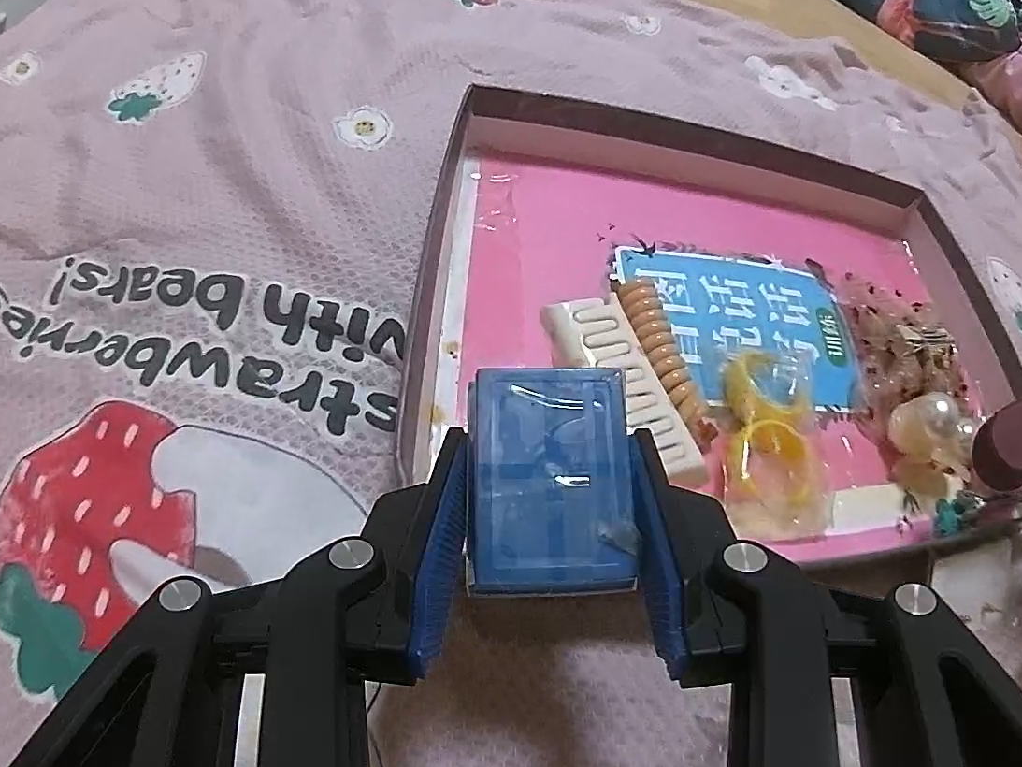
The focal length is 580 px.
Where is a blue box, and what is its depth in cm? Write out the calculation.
Position in the image: (554, 480)
Endpoints: (473, 481), (631, 481)
Size in the image = 631 - 473 = 158 px
Real size ~ 2.7 cm
Distance = focal length * real size / size in the image = 580 * 2.7 / 158 = 9.9 cm
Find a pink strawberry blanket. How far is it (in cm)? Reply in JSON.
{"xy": [107, 294], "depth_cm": 19.0}
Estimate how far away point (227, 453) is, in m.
0.166
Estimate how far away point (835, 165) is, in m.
0.312
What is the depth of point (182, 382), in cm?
17.7
